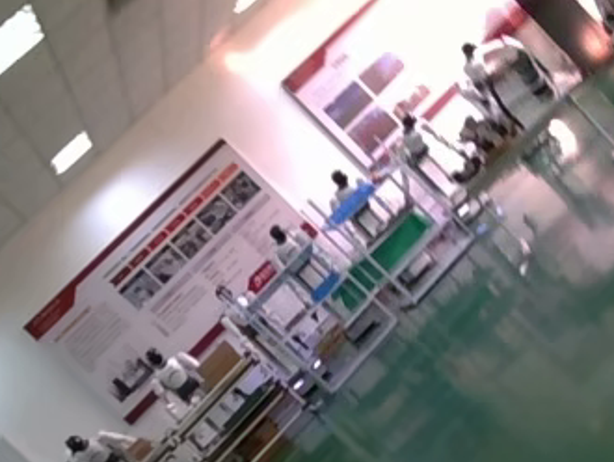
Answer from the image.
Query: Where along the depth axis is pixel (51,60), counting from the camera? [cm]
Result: About 548.3 cm.
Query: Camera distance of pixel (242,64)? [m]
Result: It's about 7.595 m away.
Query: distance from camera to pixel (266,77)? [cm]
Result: Approximately 758.7 cm.
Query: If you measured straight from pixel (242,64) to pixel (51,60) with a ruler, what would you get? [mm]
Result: roughly 2465 mm
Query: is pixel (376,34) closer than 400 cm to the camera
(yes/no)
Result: No.
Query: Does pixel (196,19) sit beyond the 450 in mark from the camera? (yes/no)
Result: No.
